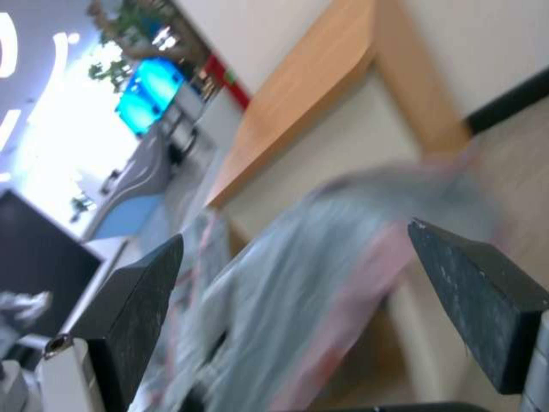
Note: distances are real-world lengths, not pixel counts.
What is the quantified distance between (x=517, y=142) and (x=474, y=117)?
107mm

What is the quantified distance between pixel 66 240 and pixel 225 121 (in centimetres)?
588.1

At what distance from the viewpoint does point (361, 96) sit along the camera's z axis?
0.38 m

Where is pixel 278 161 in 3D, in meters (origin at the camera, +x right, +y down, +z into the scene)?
(0.007, -0.058, 0.483)

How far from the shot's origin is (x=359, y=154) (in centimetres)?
43.6

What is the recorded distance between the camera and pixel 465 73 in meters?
0.67

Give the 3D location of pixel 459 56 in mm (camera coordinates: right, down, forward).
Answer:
(436, -265, 655)

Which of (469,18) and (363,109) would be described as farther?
(469,18)

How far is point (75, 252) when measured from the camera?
5584 millimetres

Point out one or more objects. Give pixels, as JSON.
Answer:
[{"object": "bag", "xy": [320, 274]}]

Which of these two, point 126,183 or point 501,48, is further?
point 126,183

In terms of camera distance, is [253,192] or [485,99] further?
[485,99]

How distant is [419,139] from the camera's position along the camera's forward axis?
0.39 meters

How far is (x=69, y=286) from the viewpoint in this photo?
5385 millimetres

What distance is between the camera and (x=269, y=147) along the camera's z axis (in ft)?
1.47

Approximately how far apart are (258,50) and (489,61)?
0.56 metres

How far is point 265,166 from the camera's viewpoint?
49.3 centimetres

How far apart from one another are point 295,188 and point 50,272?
6473 millimetres
